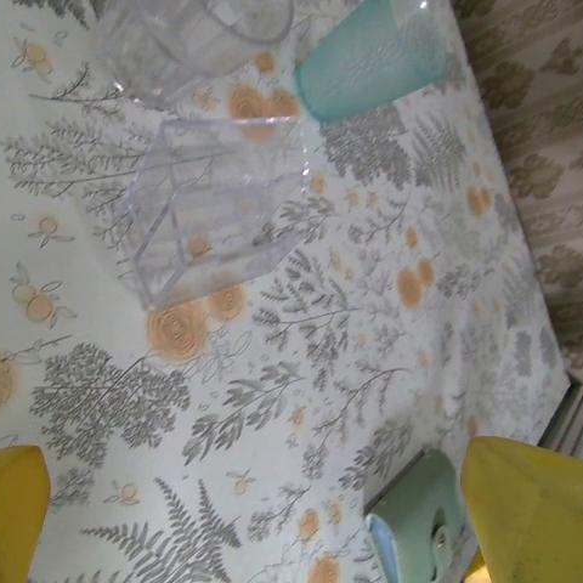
### Estimate the gripper-frame move that brings the fingertips to the teal dimpled cup. Report lengths in metres. Tell me briefly.
Travel 0.092 meters right, 0.080 meters up and 0.288 meters forward.

